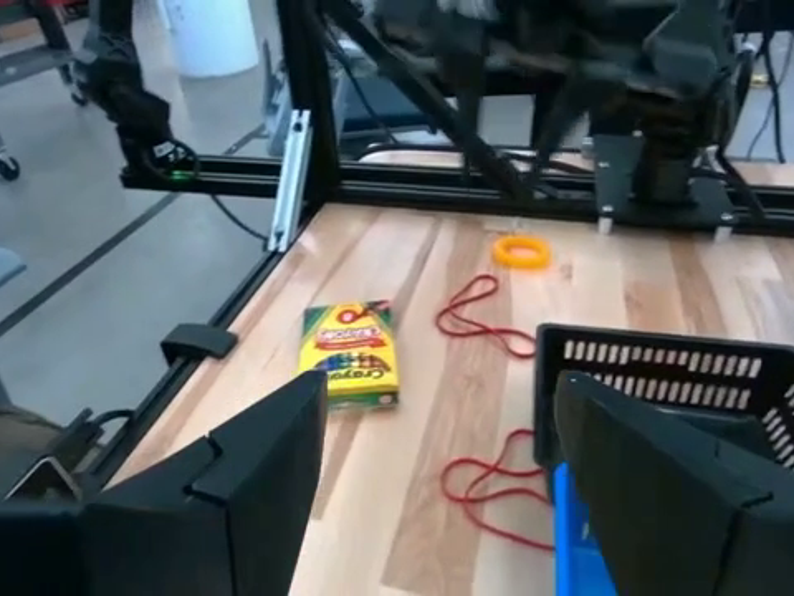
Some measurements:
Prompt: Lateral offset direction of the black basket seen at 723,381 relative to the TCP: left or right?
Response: right

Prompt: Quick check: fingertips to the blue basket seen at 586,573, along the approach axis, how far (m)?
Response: About 0.109 meters along the axis.

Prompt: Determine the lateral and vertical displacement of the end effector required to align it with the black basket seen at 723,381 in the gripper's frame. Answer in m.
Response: To line the gripper up with the black basket seen at 723,381 in its own frame, it should move 0.199 meters right and 0.111 meters down.

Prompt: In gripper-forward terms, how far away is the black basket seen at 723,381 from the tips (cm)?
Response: About 20.1 centimeters.

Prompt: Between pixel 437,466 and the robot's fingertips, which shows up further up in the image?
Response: In the image, the robot's fingertips appear further up.

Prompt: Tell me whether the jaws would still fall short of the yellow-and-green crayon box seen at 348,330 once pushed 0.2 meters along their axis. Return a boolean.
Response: True

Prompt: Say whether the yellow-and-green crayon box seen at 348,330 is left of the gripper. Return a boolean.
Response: True

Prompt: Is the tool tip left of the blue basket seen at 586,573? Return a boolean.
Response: True

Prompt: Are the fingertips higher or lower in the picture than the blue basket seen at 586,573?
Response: The fingertips are higher in the picture.

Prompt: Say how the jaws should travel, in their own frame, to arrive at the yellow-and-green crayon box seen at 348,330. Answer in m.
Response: Go 0.045 meters left, 0.117 meters down and 0.293 meters forward.

